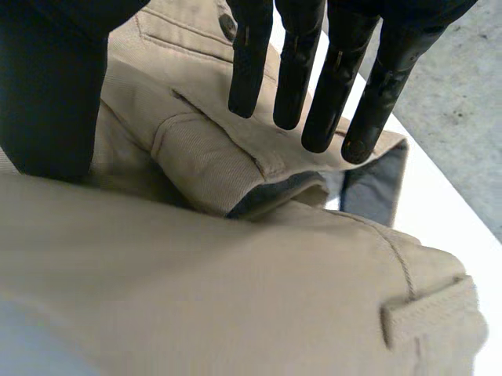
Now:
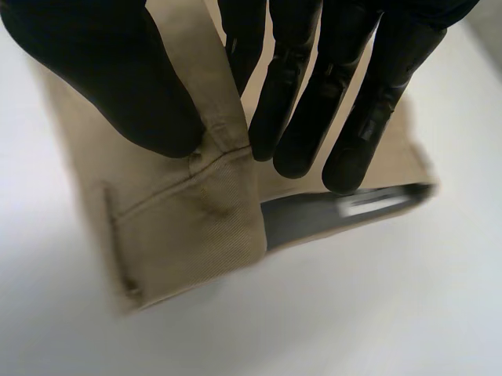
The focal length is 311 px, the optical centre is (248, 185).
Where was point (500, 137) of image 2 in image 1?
[406, 169]
